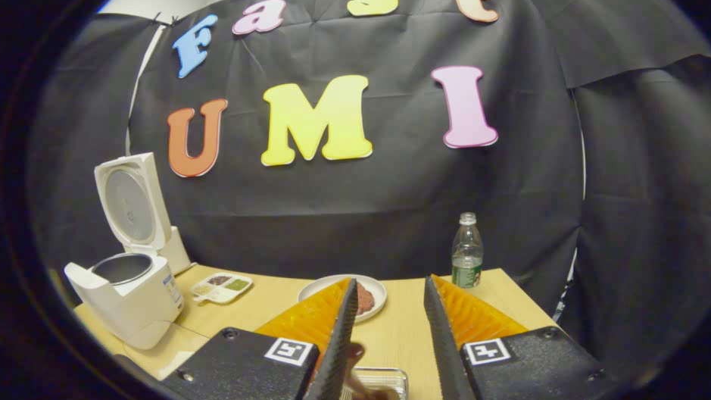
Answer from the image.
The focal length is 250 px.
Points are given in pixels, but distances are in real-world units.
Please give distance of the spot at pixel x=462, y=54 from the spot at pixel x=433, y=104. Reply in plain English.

approx 256 mm

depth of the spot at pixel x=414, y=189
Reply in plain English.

Roughly 695 mm from the viewpoint.

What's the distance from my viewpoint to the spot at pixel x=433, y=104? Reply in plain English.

660 mm or so.

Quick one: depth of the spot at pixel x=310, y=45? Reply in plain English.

Maybe 692 mm.

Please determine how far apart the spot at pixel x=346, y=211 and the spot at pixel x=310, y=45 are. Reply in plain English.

Somewhere around 678 mm.

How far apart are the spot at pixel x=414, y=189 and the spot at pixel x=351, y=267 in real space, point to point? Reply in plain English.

Around 344 mm.

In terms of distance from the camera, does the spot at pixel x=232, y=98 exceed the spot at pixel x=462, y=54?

Yes.

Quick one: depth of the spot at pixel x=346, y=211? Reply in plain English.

Depth: 728 mm.

